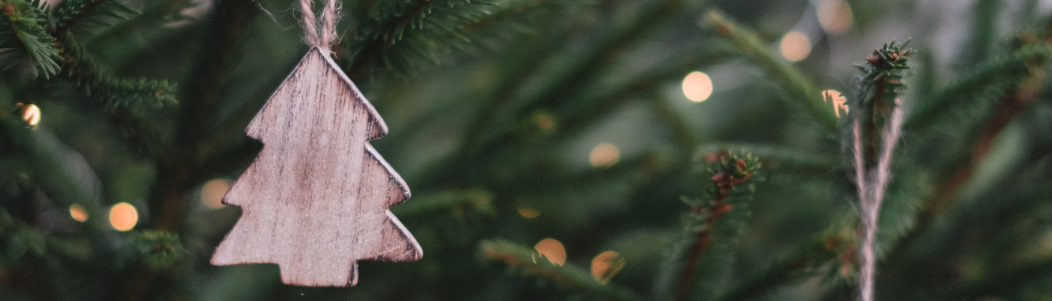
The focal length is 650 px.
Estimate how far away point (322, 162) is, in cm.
21.8
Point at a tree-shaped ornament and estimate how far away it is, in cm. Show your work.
Location: (317, 184)
Endpoints: (317, 285), (318, 50)
Size in pixels = √((318 − 317)² + (285 − 50)²) = 235 px
Physical size ≈ 7.9 cm
Depth = focal length × physical size ÷ size in pixels = 650 × 7.9 ÷ 235 = 21.9 cm
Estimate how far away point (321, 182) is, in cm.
21.9
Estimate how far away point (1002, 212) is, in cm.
31.4
